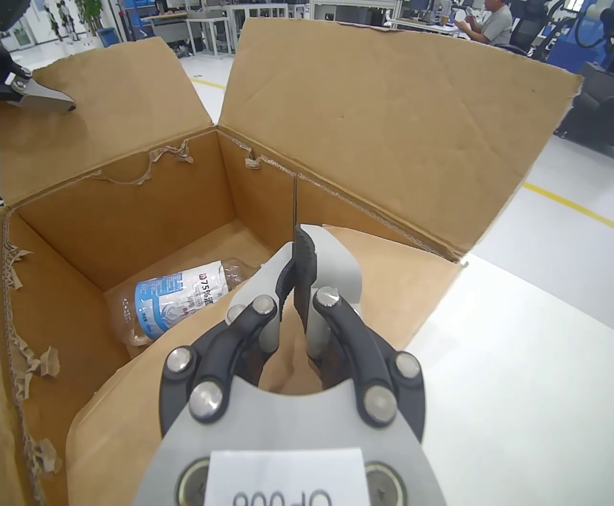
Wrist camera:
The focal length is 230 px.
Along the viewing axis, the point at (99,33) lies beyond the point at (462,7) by 1.01 meters.
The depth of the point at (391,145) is 0.17 meters.
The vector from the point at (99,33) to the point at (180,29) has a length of 1.89 meters.
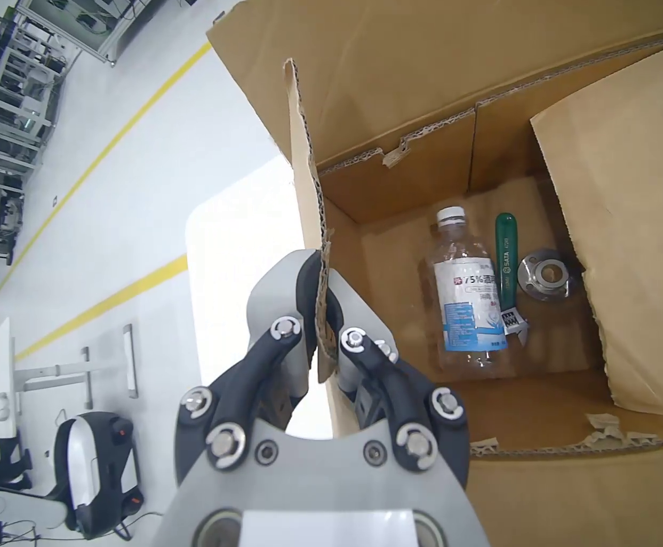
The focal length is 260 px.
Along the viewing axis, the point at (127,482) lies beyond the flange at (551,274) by 1.10 meters.
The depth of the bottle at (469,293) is 0.26 meters.
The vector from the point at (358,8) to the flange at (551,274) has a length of 0.31 meters.
